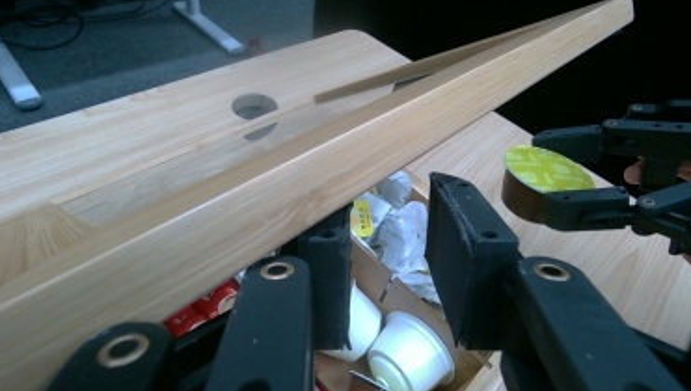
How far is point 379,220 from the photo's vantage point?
0.949 feet

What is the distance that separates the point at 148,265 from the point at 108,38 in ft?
6.35

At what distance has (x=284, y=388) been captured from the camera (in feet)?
0.16

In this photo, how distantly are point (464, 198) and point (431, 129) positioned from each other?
23 mm

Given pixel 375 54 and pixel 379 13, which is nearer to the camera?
pixel 375 54

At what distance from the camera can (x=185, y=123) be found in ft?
1.35

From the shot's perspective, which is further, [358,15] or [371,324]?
[358,15]

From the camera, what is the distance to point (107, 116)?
0.40m

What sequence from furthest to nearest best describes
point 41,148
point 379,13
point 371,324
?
point 379,13 → point 41,148 → point 371,324

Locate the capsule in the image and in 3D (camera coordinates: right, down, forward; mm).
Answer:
[542,172], at (115, -14, 232)

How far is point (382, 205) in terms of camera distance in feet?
0.97

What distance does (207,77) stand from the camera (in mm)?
470

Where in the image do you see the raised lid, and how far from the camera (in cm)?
(328,175), 8.5 cm

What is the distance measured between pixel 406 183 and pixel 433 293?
0.09m

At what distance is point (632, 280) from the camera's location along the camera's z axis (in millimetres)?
367

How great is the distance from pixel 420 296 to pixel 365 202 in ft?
0.27

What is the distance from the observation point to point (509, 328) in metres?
0.07

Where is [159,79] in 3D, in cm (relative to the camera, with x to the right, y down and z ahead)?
(-69.3, -43.4, 149.6)

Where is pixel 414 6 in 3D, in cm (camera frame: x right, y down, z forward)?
(18.0, -49.5, 103.9)
